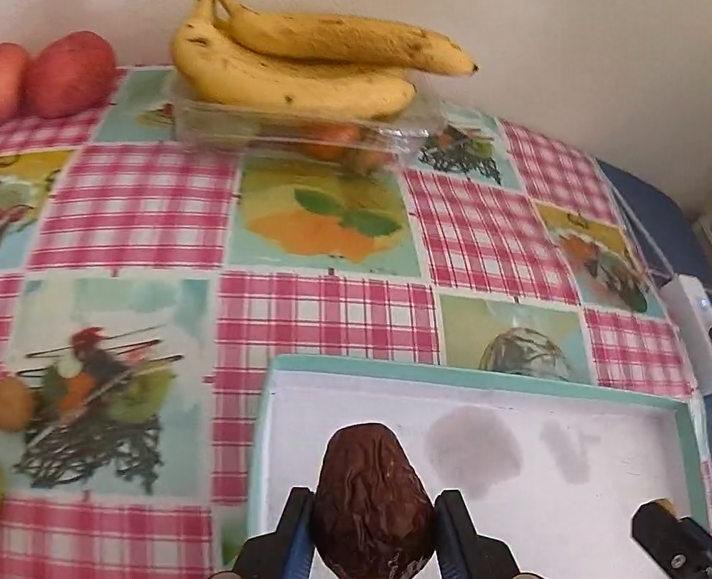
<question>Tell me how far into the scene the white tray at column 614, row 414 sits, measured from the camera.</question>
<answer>25.6 cm.</answer>
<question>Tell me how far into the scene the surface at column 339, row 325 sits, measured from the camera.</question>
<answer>23.8 cm.</answer>
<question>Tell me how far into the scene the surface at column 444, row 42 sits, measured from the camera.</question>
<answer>28.2 cm.</answer>
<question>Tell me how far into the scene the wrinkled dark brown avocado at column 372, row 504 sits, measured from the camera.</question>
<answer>9.6 cm.</answer>
